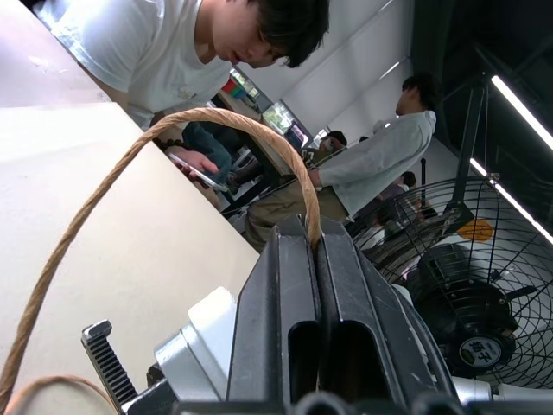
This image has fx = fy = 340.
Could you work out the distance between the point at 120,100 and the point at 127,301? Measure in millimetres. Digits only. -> 557
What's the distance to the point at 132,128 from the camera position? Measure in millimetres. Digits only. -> 588
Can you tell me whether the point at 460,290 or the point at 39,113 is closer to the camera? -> point at 39,113
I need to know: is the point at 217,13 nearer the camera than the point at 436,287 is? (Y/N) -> N
